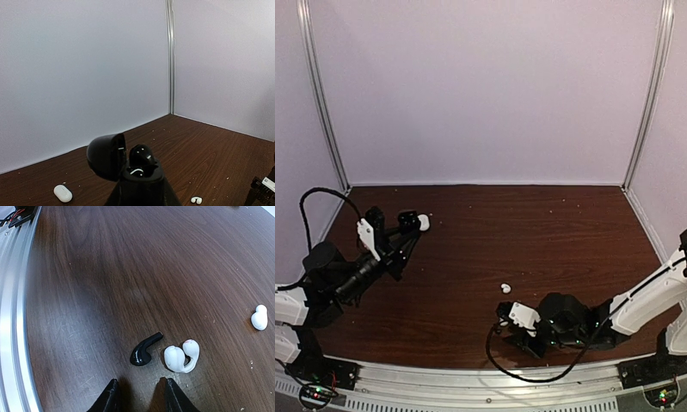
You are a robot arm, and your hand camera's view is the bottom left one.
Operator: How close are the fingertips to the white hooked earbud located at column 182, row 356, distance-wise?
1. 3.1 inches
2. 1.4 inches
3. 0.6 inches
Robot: 2
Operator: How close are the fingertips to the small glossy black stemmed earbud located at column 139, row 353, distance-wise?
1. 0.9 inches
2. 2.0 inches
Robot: 1
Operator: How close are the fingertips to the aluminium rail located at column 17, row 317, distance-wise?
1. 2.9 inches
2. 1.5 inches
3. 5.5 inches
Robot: 3
